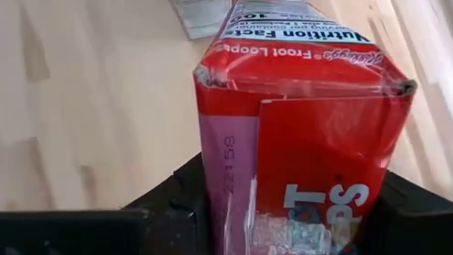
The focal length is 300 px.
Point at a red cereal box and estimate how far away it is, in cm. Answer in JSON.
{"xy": [306, 93], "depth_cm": 5.5}
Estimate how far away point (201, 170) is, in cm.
7.5
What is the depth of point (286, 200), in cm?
6.1
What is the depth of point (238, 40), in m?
0.065
